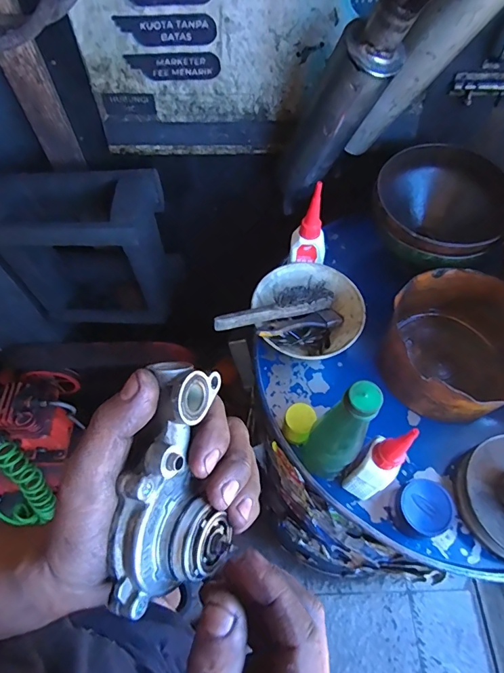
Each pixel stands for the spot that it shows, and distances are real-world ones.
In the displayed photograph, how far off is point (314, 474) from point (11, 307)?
2.461 ft

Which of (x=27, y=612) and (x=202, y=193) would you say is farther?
(x=202, y=193)

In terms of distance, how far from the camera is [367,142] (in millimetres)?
607

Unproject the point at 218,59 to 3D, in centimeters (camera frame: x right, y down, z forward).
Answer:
(-4.6, -37.9, 56.1)

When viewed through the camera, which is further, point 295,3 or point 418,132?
point 418,132

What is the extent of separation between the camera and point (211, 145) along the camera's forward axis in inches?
26.35

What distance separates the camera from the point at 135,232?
63.5 centimetres

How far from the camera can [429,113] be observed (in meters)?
0.629

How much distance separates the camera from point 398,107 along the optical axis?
1.775 feet

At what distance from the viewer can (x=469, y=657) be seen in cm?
108.2

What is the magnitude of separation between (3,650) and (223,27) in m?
0.672

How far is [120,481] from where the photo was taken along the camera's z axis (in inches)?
7.81

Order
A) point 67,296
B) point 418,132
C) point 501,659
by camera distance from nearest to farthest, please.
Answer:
point 418,132 < point 67,296 < point 501,659

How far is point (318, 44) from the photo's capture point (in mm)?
546

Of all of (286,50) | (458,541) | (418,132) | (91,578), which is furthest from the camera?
(418,132)

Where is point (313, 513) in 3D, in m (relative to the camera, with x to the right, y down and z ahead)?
(0.091, 0.261, 0.607)

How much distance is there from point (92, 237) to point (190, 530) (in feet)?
1.771

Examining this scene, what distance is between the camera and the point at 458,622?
1.119 meters

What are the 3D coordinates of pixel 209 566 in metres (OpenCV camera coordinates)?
(-0.022, 0.117, 0.209)

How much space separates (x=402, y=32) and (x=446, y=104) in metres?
0.243

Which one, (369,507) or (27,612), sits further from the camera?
(369,507)

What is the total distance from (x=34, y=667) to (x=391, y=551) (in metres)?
0.415

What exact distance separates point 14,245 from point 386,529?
0.658 meters
